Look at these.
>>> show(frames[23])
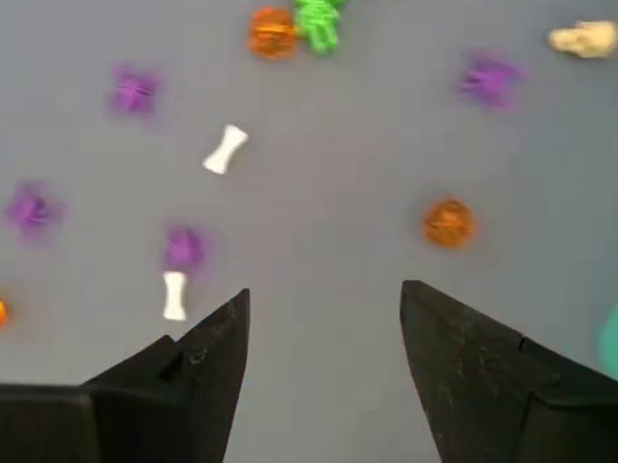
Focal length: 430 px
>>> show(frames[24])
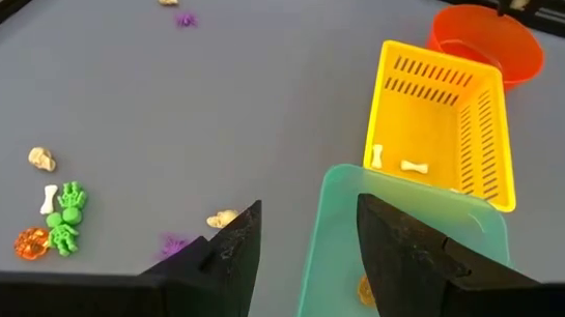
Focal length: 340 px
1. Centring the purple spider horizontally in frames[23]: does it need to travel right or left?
left
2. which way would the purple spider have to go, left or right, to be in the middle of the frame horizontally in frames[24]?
right
